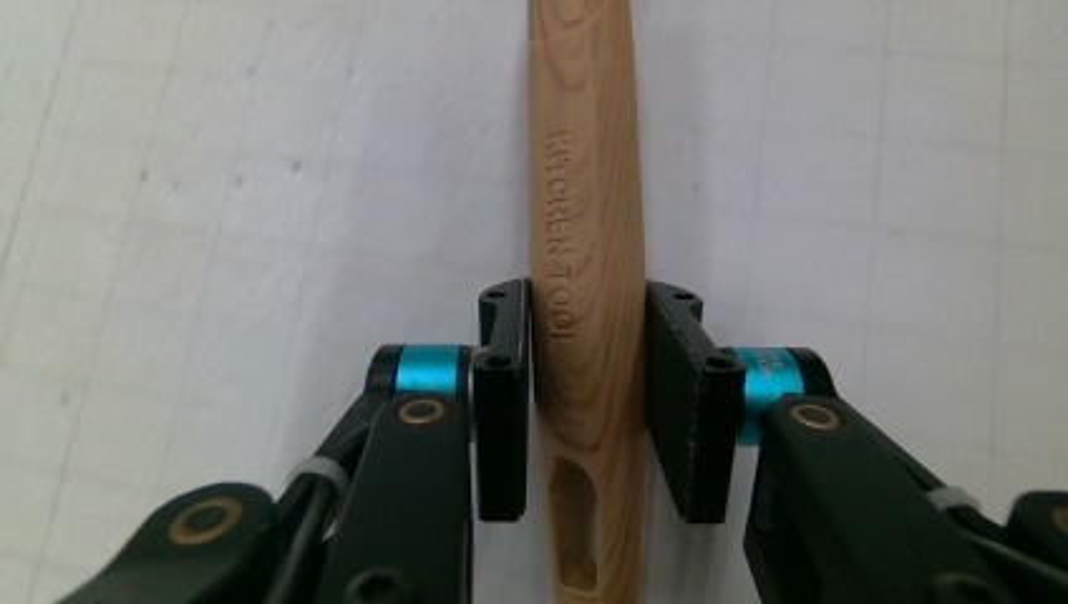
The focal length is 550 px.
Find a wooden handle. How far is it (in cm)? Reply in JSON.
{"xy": [588, 242], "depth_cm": 8.9}
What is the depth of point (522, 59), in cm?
12.7
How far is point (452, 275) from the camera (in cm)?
12.0
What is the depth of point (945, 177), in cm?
11.2
